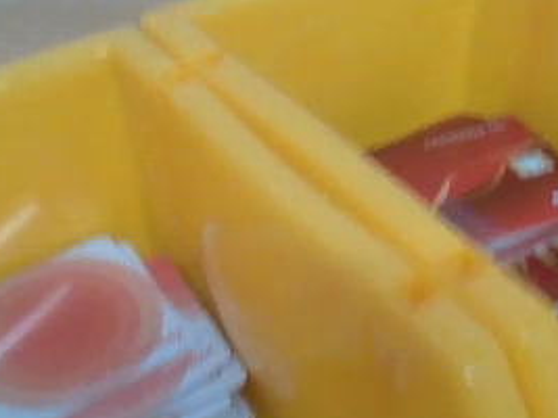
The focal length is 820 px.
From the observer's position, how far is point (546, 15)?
0.244 metres

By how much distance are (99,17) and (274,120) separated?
0.264 meters

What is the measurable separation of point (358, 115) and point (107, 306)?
0.101 metres

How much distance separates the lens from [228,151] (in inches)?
6.72

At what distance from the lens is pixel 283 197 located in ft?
0.515

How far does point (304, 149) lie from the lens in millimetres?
165

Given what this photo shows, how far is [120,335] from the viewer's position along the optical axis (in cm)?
19.9

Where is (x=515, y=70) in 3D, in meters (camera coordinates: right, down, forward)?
(0.071, -0.041, 0.258)

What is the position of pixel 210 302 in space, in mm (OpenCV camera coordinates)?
(-18, 24, 208)

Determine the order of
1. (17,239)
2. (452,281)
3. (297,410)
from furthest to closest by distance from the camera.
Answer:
1. (17,239)
2. (297,410)
3. (452,281)

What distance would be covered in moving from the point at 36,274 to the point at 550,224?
13.8 centimetres

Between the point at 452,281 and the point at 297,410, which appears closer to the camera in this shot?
the point at 452,281

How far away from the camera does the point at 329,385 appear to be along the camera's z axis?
0.535ft

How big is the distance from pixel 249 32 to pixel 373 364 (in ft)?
0.376

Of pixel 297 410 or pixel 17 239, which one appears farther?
pixel 17 239

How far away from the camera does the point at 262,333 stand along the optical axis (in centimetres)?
18.4

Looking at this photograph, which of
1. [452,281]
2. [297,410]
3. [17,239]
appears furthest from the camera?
[17,239]

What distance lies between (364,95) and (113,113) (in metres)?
0.081

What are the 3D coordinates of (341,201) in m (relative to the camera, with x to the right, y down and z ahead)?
(0.011, -0.001, 0.153)

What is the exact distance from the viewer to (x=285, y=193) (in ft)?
0.517

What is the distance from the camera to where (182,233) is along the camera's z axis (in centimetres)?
20.8
